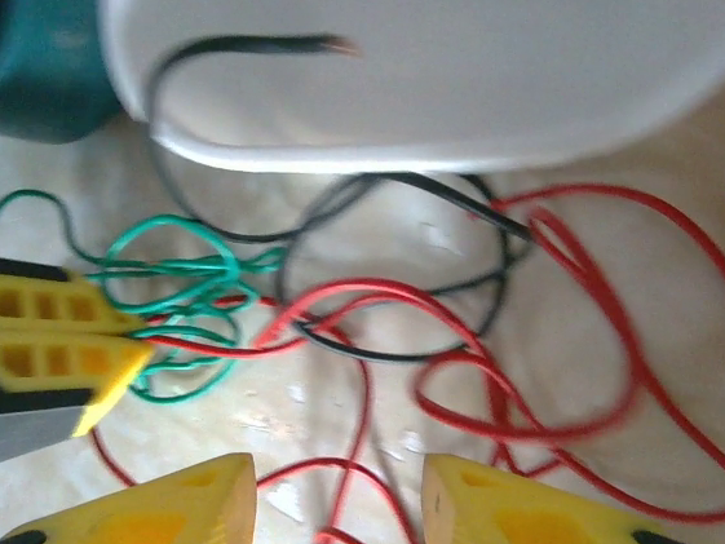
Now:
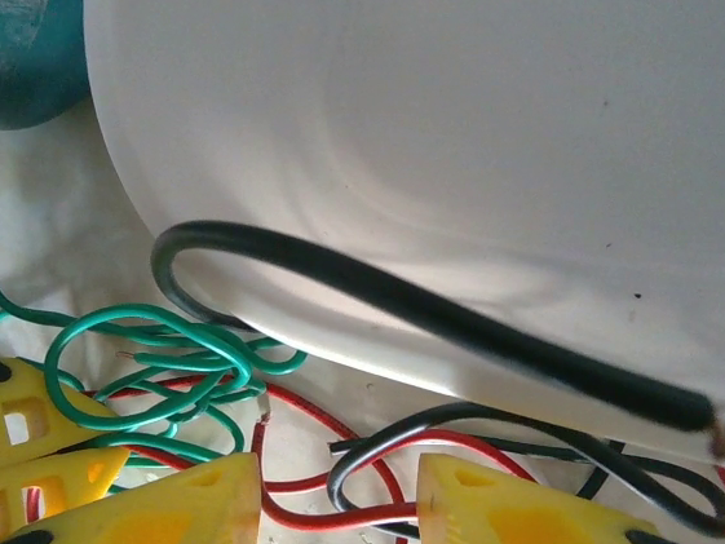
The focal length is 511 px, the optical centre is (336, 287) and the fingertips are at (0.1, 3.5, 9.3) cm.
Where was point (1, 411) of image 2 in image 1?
[66, 299]
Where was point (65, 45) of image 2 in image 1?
[100, 71]
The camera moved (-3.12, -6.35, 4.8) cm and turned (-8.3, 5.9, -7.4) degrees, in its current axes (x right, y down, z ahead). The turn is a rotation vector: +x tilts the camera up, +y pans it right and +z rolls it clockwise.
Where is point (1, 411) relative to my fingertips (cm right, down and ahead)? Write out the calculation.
Same point in image 1: (66, 299)
Lens distortion: small
With the camera's turn undone = (66, 299) rotated by (8.3, -5.9, 7.4) degrees = (-4, 182)
Shift in y = 182 − 411 = -229 px
Pixels from centre = 182 − 287 = -105 px
Depth = (focal length × move down − pixels from centre × move ahead) / shift = (511 × (-6.35) − (-105) × 4.8) / (-229) = (-3244.85 − (-504)) / (-229) = -2740.85 / (-229) = 12.0 cm
Right of the camera ≈ -8.0 cm
Down from the camera ≈ 3.0 cm
From the fingertips = (right, down, depth) − fingertips = (-8.0, 3.0, 12.0) − (0.1, 3.5, 9.3) = (-8.1, -0.5, 2.7) cm
If I closed now, would that point be between the fingertips? no
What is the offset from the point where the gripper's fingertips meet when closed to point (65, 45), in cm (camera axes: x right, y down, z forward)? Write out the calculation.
Same point in image 1: (100, 71)
Lens distortion: small
With the camera's turn undone = (100, 71) rotated by (8.3, -5.9, 7.4) degrees = (49, -76)
Shift in y = -76 − 45 = -121 px
Pixels from centre = -76 − 287 = -363 px
Depth = (focal length × move down − pixels from centre × move ahead) / shift = (511 × (-6.35) − (-363) × 4.8) / (-121) = (-3244.85 − (-1742.4)) / (-121) = -1502.45 / (-121) = 12.4 cm
Right of the camera = (x − centre x) × depth / focal length = (65 − 336) × 12.4 / 511 = -6.6 cm
Down from the camera = (y − centre y) × depth / focal length = (45 − 287) × 12.4 / 511 = -5.9 cm
From the fingertips = (right, down, depth) − fingertips = (-6.6, -5.9, 12.4) − (0.1, 3.5, 9.3) = (-6.7, -9.4, 3.1) cm
If I closed now, would that point be between the fingertips? no
